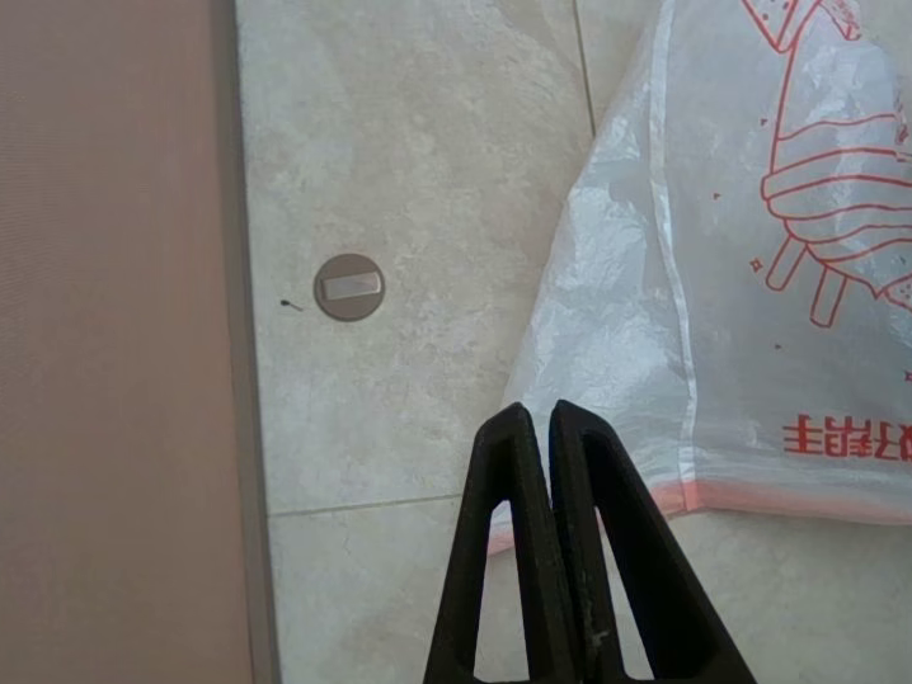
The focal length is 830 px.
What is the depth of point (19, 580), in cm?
33.5
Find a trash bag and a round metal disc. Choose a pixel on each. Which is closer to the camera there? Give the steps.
Trash bag: at (742, 325), depth ≈ 57.6 cm
Round metal disc: at (347, 277), depth ≈ 70.2 cm
Comparison: 57.6 < 70.2
Closer to the camera: trash bag
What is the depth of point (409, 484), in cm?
66.3
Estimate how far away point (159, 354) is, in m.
0.48
